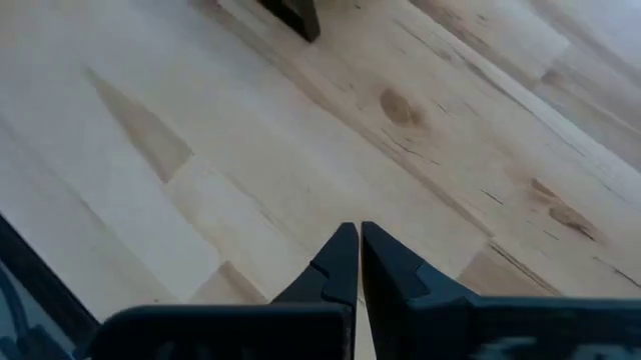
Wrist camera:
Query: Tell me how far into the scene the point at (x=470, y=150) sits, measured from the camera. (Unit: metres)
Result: 0.215
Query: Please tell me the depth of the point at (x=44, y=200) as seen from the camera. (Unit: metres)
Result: 0.240
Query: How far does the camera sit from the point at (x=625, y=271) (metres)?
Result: 0.198
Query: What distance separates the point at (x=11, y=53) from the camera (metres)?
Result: 0.257
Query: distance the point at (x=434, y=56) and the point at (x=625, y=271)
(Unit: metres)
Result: 0.180
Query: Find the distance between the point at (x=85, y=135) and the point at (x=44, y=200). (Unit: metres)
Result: 0.057
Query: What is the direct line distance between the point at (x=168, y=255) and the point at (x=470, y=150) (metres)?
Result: 0.218
